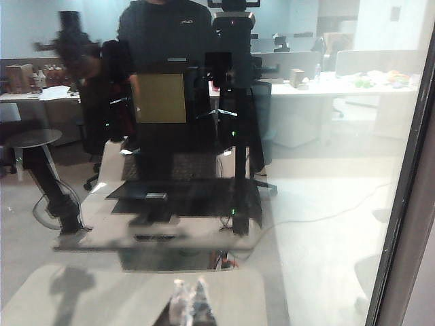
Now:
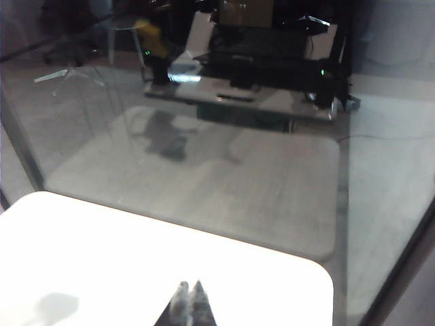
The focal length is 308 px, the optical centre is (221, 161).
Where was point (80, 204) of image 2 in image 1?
out of view
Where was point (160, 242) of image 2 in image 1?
out of view
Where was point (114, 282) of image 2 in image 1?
out of view
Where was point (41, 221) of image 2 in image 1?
out of view
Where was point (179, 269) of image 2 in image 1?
out of view
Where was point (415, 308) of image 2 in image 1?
out of view
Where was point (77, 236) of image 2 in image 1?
out of view
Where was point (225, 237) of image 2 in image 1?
out of view
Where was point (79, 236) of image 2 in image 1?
out of view
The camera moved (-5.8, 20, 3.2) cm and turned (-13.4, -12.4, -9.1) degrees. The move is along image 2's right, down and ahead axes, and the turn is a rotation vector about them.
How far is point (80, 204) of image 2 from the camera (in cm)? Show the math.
Same point in image 1: out of view, so can't triangulate
Depth: about 72.5 cm
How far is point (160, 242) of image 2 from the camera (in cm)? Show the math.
Same point in image 1: out of view, so can't triangulate
Depth: about 64.4 cm
